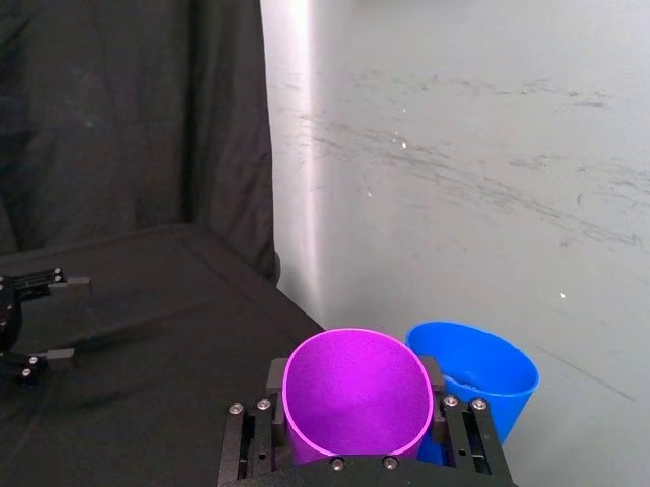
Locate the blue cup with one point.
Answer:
[477, 369]

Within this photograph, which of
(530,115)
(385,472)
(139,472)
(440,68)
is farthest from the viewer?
(440,68)

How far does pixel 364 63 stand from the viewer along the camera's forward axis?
742mm

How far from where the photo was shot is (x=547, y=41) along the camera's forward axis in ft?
1.532

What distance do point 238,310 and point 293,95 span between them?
56.1 centimetres

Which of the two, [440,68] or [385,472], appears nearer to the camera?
[385,472]

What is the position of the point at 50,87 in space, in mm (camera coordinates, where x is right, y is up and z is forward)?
(-443, 254, 641)

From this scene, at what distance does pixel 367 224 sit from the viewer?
0.836 meters

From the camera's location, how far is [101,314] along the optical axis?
0.525 metres

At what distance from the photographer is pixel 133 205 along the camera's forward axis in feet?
2.519

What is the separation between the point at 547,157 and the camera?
49.5 centimetres

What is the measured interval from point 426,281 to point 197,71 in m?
0.591

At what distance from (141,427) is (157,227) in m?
0.505

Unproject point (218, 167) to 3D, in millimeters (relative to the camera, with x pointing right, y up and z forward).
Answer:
(-224, 163, 852)

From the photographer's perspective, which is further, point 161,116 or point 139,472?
point 161,116

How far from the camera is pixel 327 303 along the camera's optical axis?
1.062 m

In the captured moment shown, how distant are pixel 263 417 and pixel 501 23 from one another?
564 mm

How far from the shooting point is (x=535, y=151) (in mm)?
507
